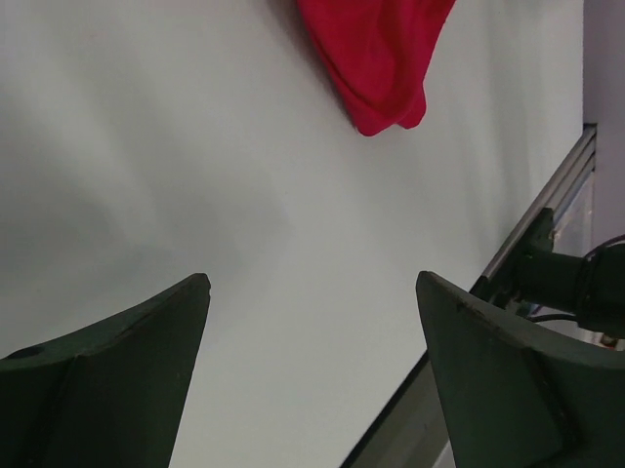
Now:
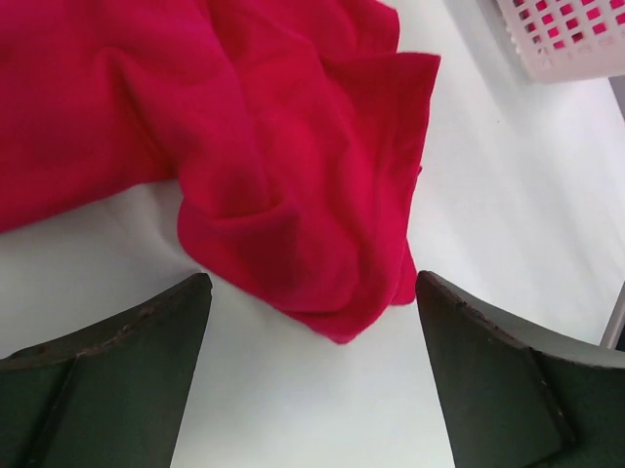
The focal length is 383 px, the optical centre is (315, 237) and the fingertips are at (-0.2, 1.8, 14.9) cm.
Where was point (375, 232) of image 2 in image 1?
[411, 52]
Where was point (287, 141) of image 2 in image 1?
out of view
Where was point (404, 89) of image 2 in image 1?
out of view
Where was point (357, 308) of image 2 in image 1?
[385, 107]
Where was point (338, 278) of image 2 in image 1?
[379, 77]
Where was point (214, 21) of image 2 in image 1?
out of view
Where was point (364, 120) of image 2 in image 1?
out of view
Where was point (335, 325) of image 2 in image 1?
[367, 114]
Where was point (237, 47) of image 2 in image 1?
out of view
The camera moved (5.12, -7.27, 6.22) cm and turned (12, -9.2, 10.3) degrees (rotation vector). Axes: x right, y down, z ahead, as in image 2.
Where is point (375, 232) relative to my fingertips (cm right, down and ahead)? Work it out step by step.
In image 1: (411, 52)
Lens distortion: small
With the camera's turn undone = (411, 52) rotated by (-12, 9.2, -10.3) degrees = (442, 118)
Parallax in y = 118 - 232 = -114 px
Pixels from centre = 118 - 237 = -119 px
Depth = (focal length * move down - pixels from centre * move ahead) / parallax = (383 * (-7.27) - (-119) * 6.22) / (-114) = (-2784.41 - (-740.18)) / (-114) = -2044.23 / (-114) = 17.9 cm
Right of the camera = (x - centre x) * depth / focal length = (375 - 315) * 17.9 / 383 = 2.8 cm
Down from the camera = (y - centre y) * depth / focal length = (232 - 237) * 17.9 / 383 = -0.2 cm
Offset = (right, down, depth) - fingertips = (2.8, -0.2, 17.9) - (-0.2, 1.8, 14.9) = (3.0, -2.0, 3.0) cm
Between the fingers? no
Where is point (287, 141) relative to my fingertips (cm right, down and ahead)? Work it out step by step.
In image 1: out of view, so can't triangulate
Depth: about 16.9 cm
Right of the camera = (x - centre x) * depth / focal length = (287 - 315) * 16.9 / 383 = -1.2 cm
Down from the camera = (y - centre y) * depth / focal length = (141 - 237) * 16.9 / 383 = -4.2 cm
Offset = (right, down, depth) - fingertips = (-1.2, -4.2, 16.9) - (-0.2, 1.8, 14.9) = (-1.0, -6.0, 2.0) cm
Between the fingers? no
